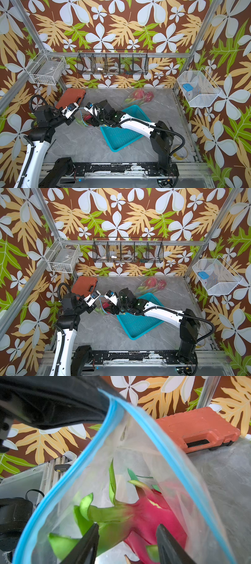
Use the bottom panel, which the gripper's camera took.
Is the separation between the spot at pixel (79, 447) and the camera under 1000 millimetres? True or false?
true
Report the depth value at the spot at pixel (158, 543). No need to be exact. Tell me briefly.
Depth: 89 millimetres.
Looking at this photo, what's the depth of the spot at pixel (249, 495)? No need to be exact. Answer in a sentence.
The depth is 284 millimetres.
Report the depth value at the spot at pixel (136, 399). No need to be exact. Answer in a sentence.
The camera is 434 millimetres from the spot at pixel (136, 399).
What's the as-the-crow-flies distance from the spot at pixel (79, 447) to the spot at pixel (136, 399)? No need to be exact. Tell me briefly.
Around 327 millimetres, point to point.
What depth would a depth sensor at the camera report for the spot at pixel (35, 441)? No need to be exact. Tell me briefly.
Roughly 424 millimetres.
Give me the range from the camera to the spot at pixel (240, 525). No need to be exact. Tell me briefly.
Maybe 252 millimetres.
